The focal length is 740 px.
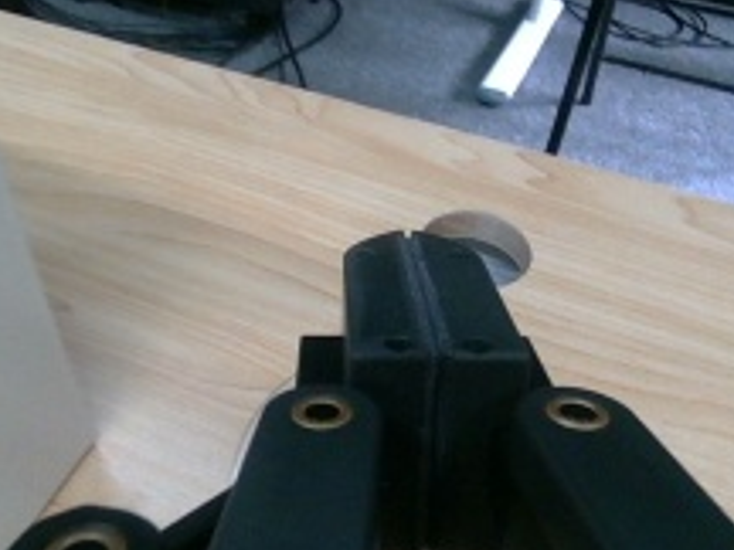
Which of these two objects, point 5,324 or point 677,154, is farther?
point 677,154

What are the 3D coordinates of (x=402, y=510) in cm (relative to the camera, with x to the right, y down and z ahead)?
(0.4, 2.7, 8.5)

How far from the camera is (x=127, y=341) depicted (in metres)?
0.284

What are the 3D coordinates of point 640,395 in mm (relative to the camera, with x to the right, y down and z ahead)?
(101, 45, 279)

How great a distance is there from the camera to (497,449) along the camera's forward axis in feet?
0.262

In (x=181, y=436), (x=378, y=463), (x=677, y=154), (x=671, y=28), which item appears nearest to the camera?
(x=378, y=463)

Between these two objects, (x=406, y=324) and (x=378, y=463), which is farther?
(x=406, y=324)

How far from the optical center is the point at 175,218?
0.334m

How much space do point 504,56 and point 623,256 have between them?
138.4 cm

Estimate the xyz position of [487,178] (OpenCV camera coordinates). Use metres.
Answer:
(0.059, -0.048, 0.368)

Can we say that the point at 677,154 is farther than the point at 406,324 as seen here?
Yes

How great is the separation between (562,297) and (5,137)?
286 mm

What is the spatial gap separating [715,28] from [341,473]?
198.9 cm

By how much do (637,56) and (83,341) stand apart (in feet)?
5.352

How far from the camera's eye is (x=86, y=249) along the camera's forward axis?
317 mm

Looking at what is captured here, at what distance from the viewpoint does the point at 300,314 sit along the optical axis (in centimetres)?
29.8

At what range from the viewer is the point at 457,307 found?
0.093 meters

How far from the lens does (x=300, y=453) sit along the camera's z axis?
0.068 metres

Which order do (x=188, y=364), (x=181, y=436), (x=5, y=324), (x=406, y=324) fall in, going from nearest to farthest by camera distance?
(x=406, y=324) < (x=5, y=324) < (x=181, y=436) < (x=188, y=364)

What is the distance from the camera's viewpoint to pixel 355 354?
8.2 centimetres

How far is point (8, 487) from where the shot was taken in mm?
209

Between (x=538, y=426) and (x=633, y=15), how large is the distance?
6.390 ft

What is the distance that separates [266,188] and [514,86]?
1298 mm
